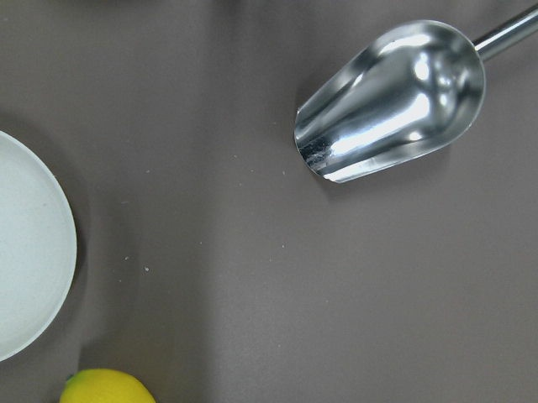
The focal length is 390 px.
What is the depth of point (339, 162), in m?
0.321
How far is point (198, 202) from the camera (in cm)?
33.3
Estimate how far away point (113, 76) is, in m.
0.326
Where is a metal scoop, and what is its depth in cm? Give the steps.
Pixel: (392, 101)
Opposite edges: (393, 29), (450, 143)
Size in pixels = sqrt((450 - 393)**2 + (143 - 29)**2) = 127 px
Actual size ~ 9.9 cm
Depth = focal length * actual size / size in pixels = 390 * 9.9 / 127 = 30.4 cm
